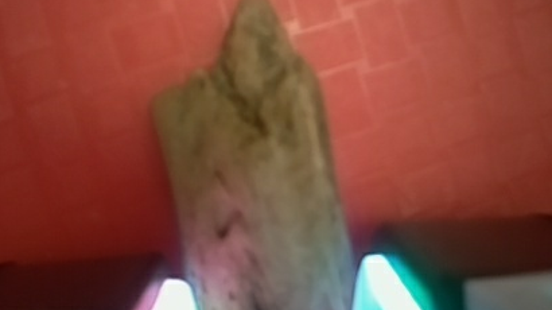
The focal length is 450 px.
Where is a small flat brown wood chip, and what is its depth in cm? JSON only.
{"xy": [257, 259], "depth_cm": 5.3}
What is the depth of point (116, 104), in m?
0.060
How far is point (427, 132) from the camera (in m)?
0.065
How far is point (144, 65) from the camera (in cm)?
6.1
